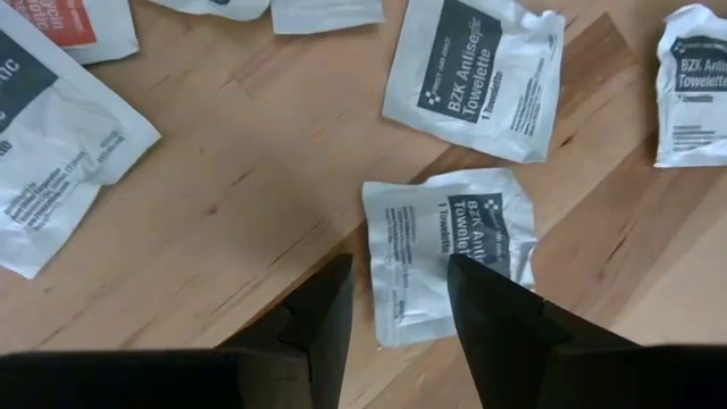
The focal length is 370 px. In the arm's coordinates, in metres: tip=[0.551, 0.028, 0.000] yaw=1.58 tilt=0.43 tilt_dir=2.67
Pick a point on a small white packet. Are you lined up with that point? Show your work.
Small white packet: pixel (449, 244)
Spot straight below the gripper: (401, 265)
Gap right in the picture ≈ 0.015 m
Gap up in the picture ≈ 0.006 m
Picture right, in the arm's axes = (cos(yaw), sin(yaw)) = (cos(1.58), sin(1.58)) = (-0.009, 1.000)
Picture up, in the arm's axes = (-sin(yaw), cos(yaw)) = (-1.000, -0.009)
Move = gap right · picture right + gap up · picture up = 0.015 · (-0.009, 1.000) + 0.006 · (-1.000, -0.009) = (-0.006, 0.015) m
Goal = tip + move = (0.551, 0.028) + (-0.006, 0.015) = (0.545, 0.043) m
Length of the move = √((-0.006)² + 0.015²) = 0.016 m
Lined up (within 0.02 m)? 0.016 < 0.02, so yes
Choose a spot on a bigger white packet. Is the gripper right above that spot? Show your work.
Bigger white packet: pixel (51, 159)
Spot straight below the gripper: (401, 265)
Gap right in the picture ≈ -0.095 m
Gap up in the picture ≈ 0.030 m
Picture right, in the arm's axes = (cos(yaw), sin(yaw)) = (cos(1.58), sin(1.58)) = (-0.009, 1.000)
Picture up, in the arm's axes = (-sin(yaw), cos(yaw)) = (-1.000, -0.009)
Move = gap right · picture right + gap up · picture up = -0.095 · (-0.009, 1.000) + 0.030 · (-1.000, -0.009) = (-0.029, -0.095) m
Goal = tip + move = (0.551, 0.028) + (-0.029, -0.095) = (0.522, -0.067) m
Length of the move = √((-0.029)² + (-0.095)²) = 0.099 m
Lined up (within 0.02 m)? 0.099 ≥ 0.02, so no
